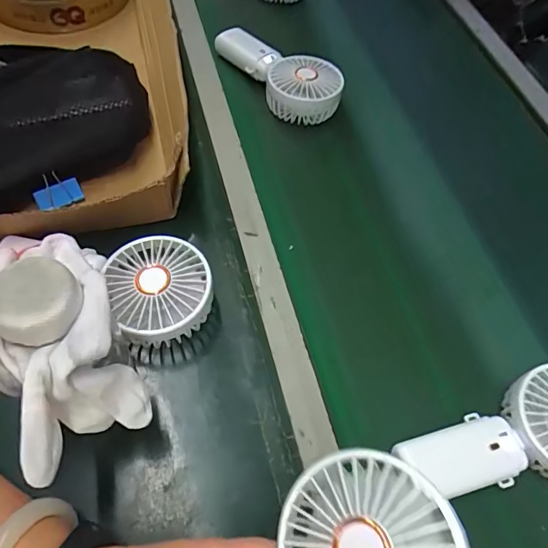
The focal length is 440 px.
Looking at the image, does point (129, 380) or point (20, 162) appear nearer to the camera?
point (129, 380)

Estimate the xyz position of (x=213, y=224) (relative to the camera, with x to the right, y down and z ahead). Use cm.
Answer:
(-6.0, -4.8, 42.9)

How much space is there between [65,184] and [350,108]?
358mm

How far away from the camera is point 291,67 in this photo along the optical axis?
0.532 metres

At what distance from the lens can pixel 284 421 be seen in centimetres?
34.3

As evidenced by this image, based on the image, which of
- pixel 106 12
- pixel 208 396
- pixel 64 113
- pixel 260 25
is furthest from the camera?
pixel 260 25

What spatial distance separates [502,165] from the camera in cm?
53.9

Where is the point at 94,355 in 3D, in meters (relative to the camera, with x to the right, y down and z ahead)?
(-0.092, 0.041, 0.220)

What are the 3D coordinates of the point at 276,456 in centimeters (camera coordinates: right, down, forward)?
(0.1, 13.5, 33.0)

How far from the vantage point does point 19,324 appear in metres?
0.204

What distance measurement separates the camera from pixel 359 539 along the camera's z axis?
0.694ft

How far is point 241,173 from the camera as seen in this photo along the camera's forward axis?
48.1 cm

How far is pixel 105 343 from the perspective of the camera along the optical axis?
8.78 inches

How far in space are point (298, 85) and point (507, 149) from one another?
26.6 cm

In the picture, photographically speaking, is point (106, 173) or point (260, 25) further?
point (260, 25)

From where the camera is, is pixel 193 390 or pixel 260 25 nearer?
pixel 193 390

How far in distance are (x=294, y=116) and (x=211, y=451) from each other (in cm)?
38.5

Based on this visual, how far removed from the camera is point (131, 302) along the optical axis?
32.9 cm

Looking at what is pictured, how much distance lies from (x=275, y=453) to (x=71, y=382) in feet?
0.565

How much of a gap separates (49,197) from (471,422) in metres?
0.412

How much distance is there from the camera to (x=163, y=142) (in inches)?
18.99

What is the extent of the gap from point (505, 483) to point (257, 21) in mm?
695

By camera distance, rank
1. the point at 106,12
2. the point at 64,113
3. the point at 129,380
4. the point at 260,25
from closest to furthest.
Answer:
1. the point at 129,380
2. the point at 64,113
3. the point at 106,12
4. the point at 260,25
